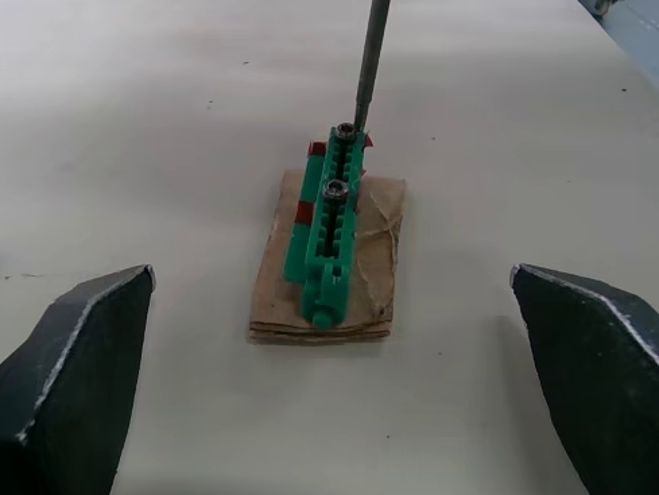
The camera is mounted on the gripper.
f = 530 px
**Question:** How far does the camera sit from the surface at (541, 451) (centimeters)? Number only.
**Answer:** 8.7

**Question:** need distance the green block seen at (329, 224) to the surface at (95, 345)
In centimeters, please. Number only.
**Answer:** 4.8

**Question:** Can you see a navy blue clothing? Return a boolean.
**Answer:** False

